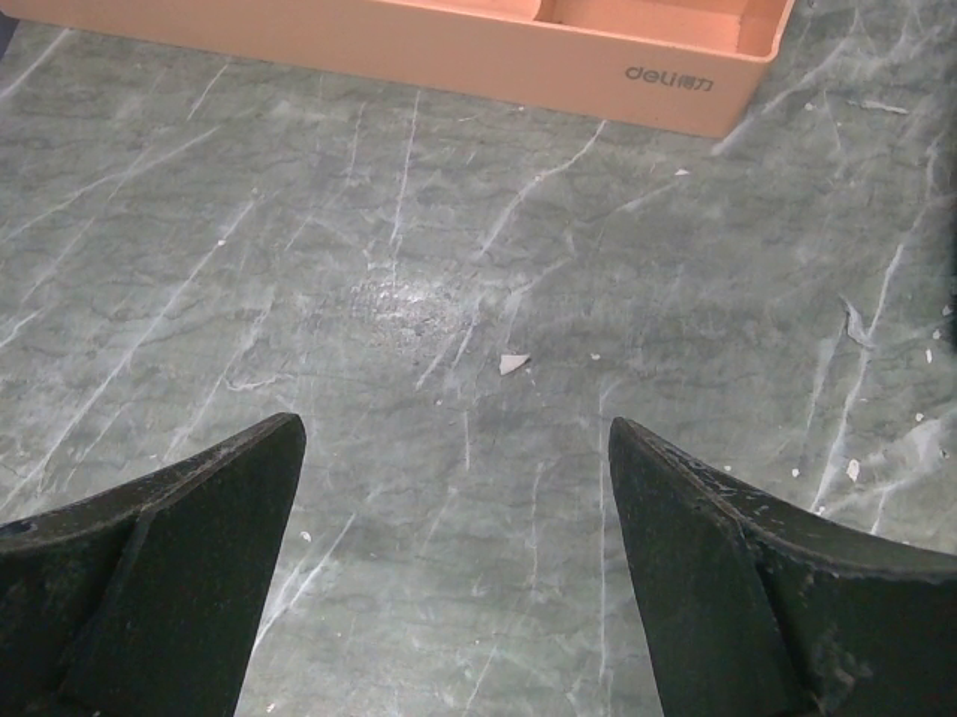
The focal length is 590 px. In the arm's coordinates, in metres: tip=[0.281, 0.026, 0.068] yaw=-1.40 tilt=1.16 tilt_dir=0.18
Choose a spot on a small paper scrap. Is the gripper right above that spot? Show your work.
Small paper scrap: pixel (510, 362)
Spot straight below the gripper: (484, 464)
Offset right in the image ~ 0.009 m
Offset up in the image ~ 0.037 m
Image right, in the arm's axes = (cos(yaw), sin(yaw)) = (cos(-1.40), sin(-1.40)) = (0.170, -0.985)
Image up, in the arm's axes = (-sin(yaw), cos(yaw)) = (0.985, 0.170)
Move = offset right * image right + offset up * image up = 0.009 * (0.170, -0.985) + 0.037 * (0.985, 0.170) = (0.038, -0.003) m
New position = tip + move = (0.281, 0.026) + (0.038, -0.003) = (0.319, 0.023) m
Length of the move = sqrt(0.038**2 + (-0.003)**2) = 0.038 m
Lined up (within 0.02 m)? 0.038 >= 0.02, so no
